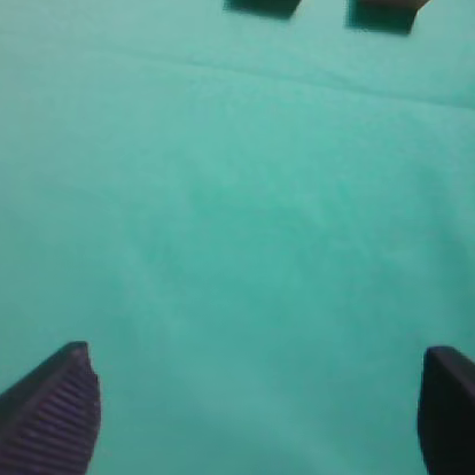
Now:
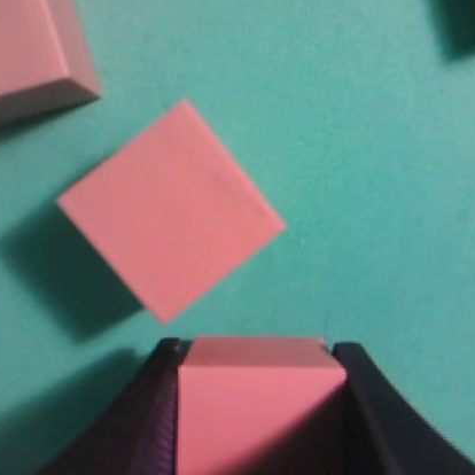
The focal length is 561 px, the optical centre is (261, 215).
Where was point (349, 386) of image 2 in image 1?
on the gripper
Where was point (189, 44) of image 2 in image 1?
out of view
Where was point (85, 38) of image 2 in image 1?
out of view
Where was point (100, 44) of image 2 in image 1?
out of view
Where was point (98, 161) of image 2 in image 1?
out of view
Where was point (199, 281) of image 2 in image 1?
out of view
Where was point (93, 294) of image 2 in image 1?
out of view
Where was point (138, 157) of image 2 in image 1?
out of view
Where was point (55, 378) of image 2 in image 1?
out of view
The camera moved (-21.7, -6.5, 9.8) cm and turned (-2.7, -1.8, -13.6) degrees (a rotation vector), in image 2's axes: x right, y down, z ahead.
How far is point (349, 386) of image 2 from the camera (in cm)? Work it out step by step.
In image 1: it moves with the camera, so can't triangulate
Depth by eye ≈ 10.1 cm
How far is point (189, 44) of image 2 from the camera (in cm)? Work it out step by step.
In image 1: out of view, so can't triangulate
Depth by eye ≈ 13.0 cm
